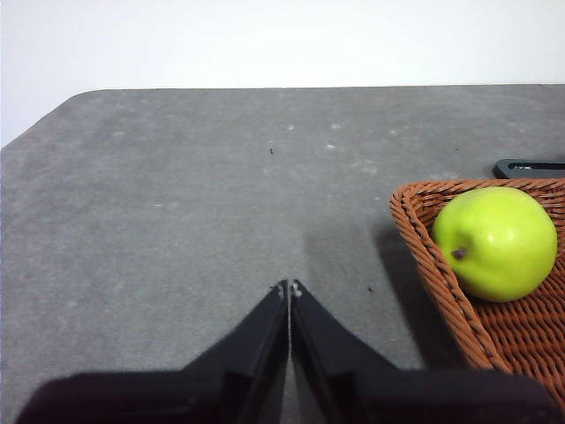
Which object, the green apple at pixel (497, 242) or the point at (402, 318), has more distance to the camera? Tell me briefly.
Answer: It's the point at (402, 318).
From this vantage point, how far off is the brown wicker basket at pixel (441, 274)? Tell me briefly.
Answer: About 0.222 meters from the camera.
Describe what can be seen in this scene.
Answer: A dark grey tabletop fills most of the view, with a pale wall or background behind it. On the right is a reddish-brown woven basket with a green, apple-like fruit in it, and part of a dark object lies behind the basket. The black gripper reaches in from the bottom edge.
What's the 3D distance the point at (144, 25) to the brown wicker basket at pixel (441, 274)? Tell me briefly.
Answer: Roughly 0.652 meters.
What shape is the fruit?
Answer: Roundish
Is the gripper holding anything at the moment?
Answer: No, it looks empty
